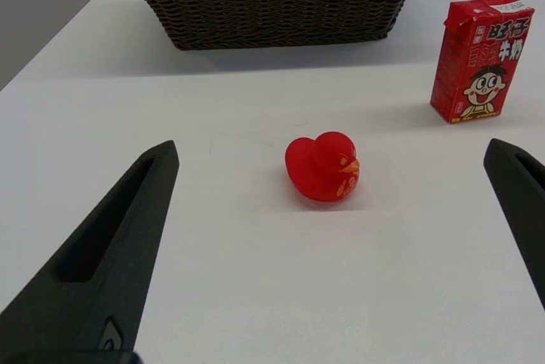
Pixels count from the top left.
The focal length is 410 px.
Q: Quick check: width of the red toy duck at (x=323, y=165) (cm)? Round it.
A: Best guess: 4 centimetres.
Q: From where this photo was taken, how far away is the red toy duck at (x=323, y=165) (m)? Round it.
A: The camera is 0.24 metres from the red toy duck at (x=323, y=165).
